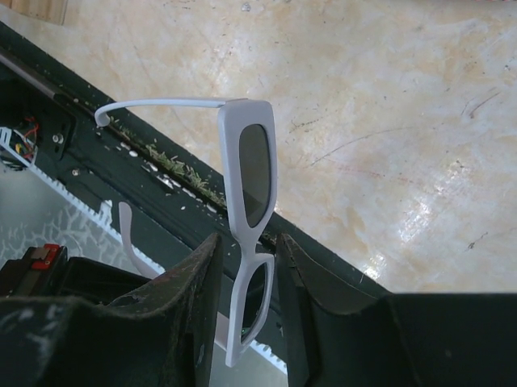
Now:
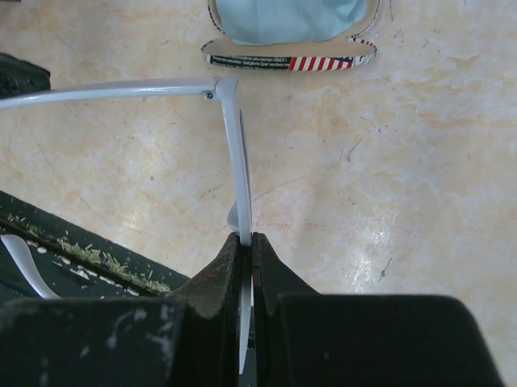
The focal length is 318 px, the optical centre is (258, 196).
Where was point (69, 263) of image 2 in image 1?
[156, 170]
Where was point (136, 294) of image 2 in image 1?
[214, 211]
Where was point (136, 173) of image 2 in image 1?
[229, 93]
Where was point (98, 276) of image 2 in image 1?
[181, 188]
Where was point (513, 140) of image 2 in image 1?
out of view
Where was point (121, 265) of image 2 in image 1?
[202, 181]
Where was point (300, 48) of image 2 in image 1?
out of view
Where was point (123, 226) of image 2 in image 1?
[210, 145]
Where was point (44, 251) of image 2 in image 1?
[135, 155]
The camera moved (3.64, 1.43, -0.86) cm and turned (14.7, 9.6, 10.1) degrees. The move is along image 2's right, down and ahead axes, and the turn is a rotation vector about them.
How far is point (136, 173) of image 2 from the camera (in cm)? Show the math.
Match in image 1: (229, 93)
Lens distortion: small
With the camera's turn undone = (229, 93) rotated by (-14.7, -9.6, -10.1) degrees = (166, 187)
Disparity in x = 166 − 136 = 30 px
Pixels from centre = 166 − 258 = -92 px
Depth = (focal length × move right − pixels from centre × move ahead) ÷ disparity = (318 × 3.64 − (-92) × (-0.86)) ÷ 30 = (1157.52 − 79.12) ÷ 30 = 1078.4 ÷ 30 = 35.9 cm
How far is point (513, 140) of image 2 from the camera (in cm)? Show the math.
Match in image 1: out of view, so can't triangulate
Estimated depth ≈ 29.1 cm
